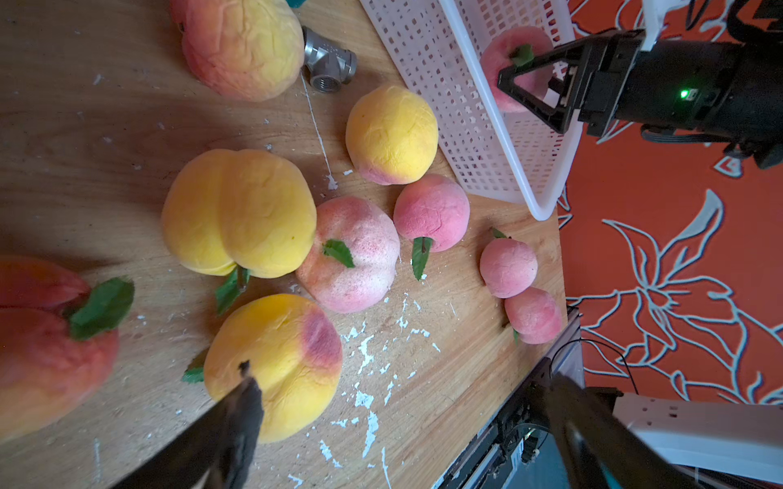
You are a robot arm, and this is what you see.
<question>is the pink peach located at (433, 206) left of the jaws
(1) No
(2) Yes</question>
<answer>1</answer>
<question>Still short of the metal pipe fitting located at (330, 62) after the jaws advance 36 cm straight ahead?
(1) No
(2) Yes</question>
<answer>1</answer>
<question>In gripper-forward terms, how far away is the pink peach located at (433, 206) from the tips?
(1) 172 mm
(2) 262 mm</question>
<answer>1</answer>
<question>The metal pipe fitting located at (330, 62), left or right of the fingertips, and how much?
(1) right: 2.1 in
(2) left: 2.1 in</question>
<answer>2</answer>
